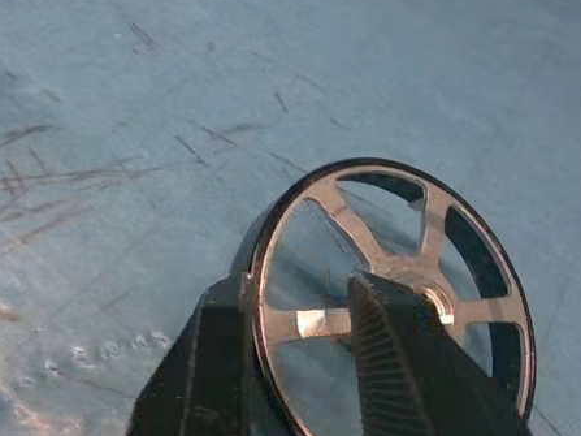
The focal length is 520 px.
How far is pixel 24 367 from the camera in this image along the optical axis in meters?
0.117

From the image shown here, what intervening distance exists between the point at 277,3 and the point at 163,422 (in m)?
0.207

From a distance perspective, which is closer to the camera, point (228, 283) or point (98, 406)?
point (228, 283)

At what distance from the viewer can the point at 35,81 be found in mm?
168

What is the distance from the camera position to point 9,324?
122 mm

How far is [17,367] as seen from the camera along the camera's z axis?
4.60 inches

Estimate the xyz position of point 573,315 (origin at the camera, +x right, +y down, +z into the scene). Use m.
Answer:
(0.095, 0.033, 0.181)

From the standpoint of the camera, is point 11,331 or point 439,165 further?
point 439,165

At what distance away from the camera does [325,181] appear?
13.6 centimetres

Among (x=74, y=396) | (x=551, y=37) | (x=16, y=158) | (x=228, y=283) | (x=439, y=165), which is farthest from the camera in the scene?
(x=551, y=37)

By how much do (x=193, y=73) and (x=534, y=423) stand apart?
0.160 m

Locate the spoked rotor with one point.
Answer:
(443, 260)

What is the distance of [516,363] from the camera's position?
14.1 cm

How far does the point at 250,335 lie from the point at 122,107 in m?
0.121

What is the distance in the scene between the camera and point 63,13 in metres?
0.191

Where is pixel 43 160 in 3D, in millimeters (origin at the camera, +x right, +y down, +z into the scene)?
(-76, -18, 151)

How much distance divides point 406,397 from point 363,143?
0.136 metres

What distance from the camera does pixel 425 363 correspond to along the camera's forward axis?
0.236 feet
